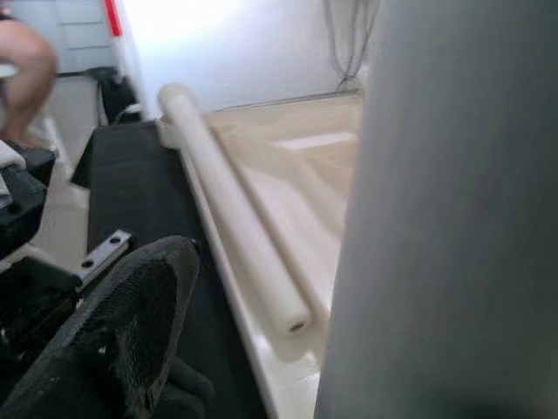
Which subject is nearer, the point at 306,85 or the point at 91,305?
the point at 91,305

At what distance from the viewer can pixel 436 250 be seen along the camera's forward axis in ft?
0.23

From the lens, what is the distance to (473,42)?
0.07 metres

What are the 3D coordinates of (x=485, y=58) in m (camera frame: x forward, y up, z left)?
(0.064, 0.027, -0.038)

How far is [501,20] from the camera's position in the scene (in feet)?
0.20

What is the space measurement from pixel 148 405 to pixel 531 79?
9.4 centimetres

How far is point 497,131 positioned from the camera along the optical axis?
0.07m

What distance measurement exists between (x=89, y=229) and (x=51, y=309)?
10.18 inches

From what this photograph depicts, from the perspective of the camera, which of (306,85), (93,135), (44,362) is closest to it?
(44,362)

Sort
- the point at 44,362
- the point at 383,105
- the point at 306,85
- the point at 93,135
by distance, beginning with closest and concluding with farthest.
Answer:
the point at 44,362
the point at 383,105
the point at 93,135
the point at 306,85

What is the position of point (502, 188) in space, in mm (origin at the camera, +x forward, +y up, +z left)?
(64, 3, -41)

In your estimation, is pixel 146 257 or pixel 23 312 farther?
pixel 23 312

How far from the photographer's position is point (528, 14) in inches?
2.37

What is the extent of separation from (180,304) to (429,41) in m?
0.08

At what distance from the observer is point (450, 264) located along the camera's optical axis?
0.07m

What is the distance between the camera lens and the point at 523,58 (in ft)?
0.20

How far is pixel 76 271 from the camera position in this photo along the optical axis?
168 mm

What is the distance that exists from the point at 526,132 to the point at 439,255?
2.7 centimetres

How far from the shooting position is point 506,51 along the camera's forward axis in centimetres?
6.3

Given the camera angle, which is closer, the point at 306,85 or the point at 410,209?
the point at 410,209

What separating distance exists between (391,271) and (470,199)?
2.4cm

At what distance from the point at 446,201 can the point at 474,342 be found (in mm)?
26

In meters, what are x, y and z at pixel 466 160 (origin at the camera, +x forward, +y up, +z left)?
(0.067, 0.009, -0.036)
